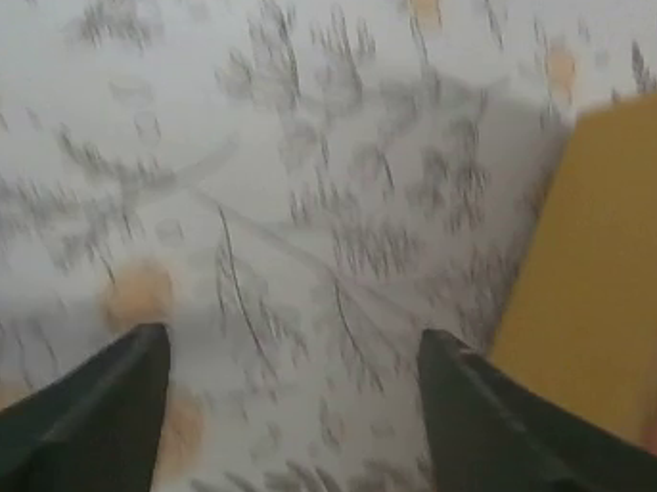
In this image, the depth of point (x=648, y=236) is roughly 0.20 m.
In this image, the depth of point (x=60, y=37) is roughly 0.21 m.
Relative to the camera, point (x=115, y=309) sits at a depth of 0.21 m.
